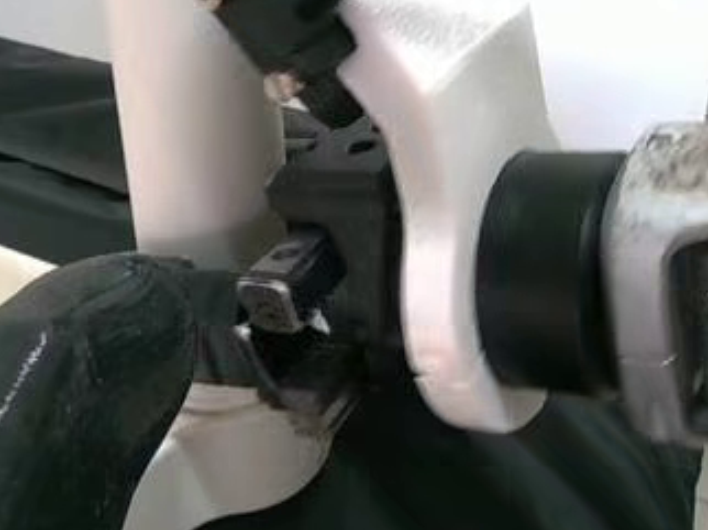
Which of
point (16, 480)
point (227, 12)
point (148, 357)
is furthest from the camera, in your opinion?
point (227, 12)

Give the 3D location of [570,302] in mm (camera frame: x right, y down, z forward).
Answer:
(34, 6, 139)

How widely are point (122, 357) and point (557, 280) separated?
8.0 cm

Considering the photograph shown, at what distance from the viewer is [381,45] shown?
0.132 m

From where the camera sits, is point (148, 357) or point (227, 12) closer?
point (148, 357)

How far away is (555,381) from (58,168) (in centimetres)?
25.2

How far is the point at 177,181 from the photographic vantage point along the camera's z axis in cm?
18.1

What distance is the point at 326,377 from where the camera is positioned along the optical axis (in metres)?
0.178

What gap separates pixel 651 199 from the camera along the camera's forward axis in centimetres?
13.4

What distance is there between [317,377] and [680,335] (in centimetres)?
7.1

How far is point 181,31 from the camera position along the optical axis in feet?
0.541

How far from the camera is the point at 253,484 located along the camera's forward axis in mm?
206

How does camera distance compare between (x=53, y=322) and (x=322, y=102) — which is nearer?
(x=53, y=322)

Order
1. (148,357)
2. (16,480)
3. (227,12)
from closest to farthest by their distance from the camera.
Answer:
(16,480) → (148,357) → (227,12)

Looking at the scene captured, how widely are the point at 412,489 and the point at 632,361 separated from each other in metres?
0.100

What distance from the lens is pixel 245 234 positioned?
0.621ft

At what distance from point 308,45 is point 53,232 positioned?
199 millimetres

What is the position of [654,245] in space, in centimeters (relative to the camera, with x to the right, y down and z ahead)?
(4.5, -0.3, 13.2)

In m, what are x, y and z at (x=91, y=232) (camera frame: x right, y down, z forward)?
(-0.089, -0.011, 0.304)

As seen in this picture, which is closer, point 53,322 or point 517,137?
point 53,322

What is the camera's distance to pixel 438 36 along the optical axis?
0.136 meters

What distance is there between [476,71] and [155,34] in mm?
63

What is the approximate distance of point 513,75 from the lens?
152 millimetres
